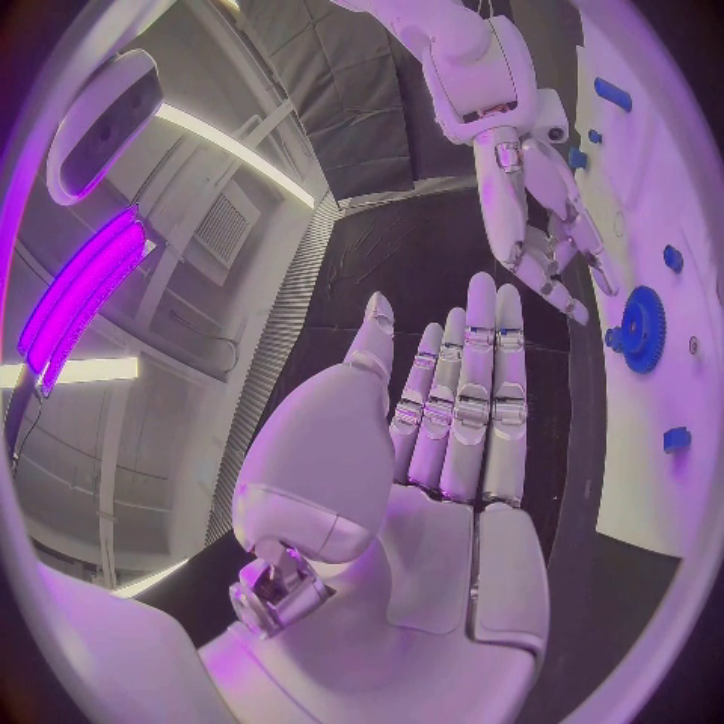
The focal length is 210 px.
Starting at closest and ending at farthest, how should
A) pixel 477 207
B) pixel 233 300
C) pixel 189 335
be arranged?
1. pixel 477 207
2. pixel 189 335
3. pixel 233 300

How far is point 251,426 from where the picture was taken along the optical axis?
47.08 inches

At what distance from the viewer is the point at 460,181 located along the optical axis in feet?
3.359

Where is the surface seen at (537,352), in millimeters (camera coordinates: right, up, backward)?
(609, 37, -568)

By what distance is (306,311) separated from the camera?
1.283 meters

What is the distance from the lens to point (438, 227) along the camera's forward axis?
987 mm

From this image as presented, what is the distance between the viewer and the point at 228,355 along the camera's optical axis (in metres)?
1.613

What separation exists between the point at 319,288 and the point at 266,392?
64.7 centimetres

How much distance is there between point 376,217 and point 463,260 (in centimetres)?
71.3

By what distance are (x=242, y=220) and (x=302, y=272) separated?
1076 millimetres

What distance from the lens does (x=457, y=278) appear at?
831 millimetres

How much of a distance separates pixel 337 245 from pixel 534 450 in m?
1.473

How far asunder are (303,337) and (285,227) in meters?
1.402

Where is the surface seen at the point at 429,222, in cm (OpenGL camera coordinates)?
(36.7, 65.5, -103.0)

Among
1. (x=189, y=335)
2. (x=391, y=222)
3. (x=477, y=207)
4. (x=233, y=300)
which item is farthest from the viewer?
(x=233, y=300)

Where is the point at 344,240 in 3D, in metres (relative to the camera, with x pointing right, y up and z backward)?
(-0.146, 0.712, -1.352)

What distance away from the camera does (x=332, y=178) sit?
124.0cm

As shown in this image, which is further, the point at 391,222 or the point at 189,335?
the point at 189,335

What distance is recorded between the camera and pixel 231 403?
1405 mm

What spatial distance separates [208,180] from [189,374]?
4.885ft

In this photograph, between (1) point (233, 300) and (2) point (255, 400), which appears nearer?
(2) point (255, 400)

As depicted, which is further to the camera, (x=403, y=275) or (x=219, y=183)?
(x=219, y=183)

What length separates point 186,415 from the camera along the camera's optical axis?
134.7cm
